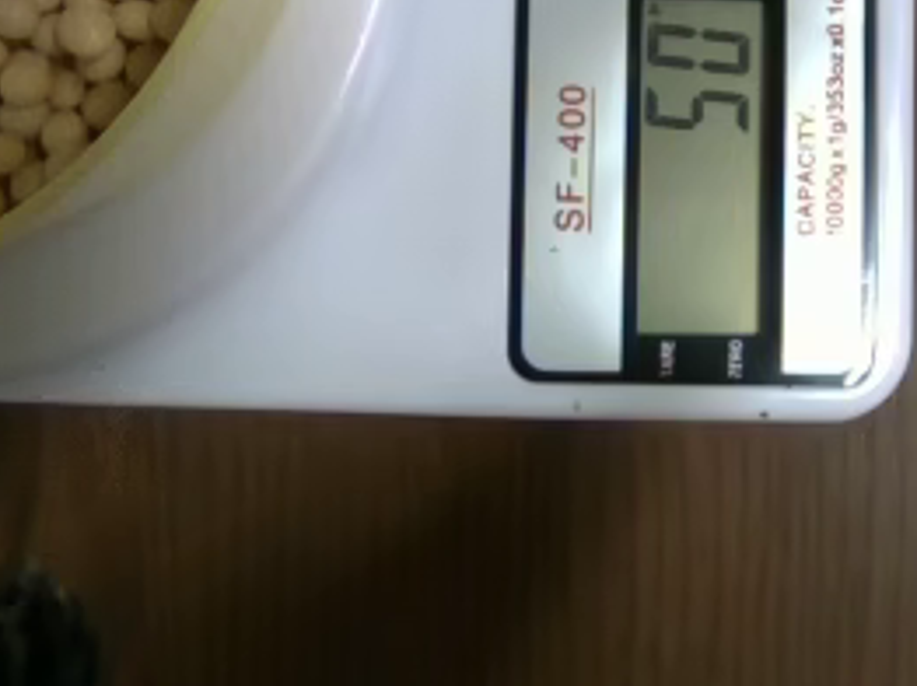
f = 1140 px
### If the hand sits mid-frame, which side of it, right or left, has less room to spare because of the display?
right

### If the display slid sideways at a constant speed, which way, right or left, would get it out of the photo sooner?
right

